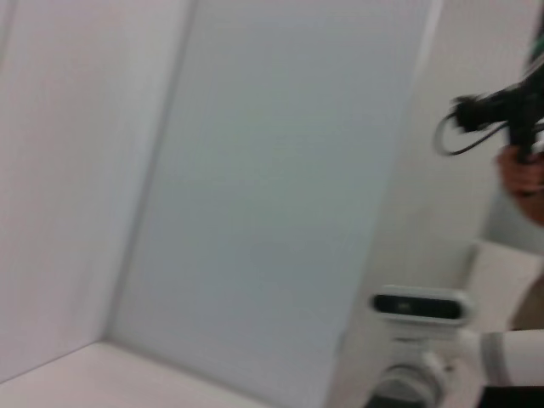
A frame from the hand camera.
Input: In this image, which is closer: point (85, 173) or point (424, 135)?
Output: Point (85, 173)
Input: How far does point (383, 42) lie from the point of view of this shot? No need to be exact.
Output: About 792 millimetres
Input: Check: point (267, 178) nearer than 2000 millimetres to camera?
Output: Yes
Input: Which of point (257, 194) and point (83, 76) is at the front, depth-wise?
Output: Point (83, 76)
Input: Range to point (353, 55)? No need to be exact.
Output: About 800 millimetres
